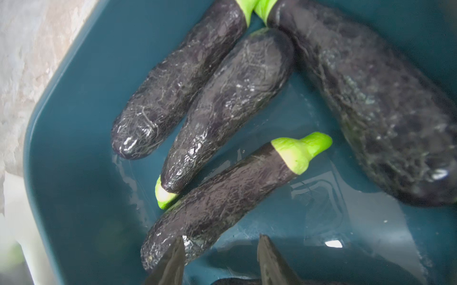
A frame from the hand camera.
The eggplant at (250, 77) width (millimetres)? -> roughly 35 millimetres
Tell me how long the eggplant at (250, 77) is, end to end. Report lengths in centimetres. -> roughly 14.2 centimetres
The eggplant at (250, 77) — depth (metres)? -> roughly 0.096 metres
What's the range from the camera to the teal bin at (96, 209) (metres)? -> roughly 0.139 metres
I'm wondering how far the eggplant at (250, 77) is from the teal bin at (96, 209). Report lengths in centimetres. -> roughly 16.0 centimetres
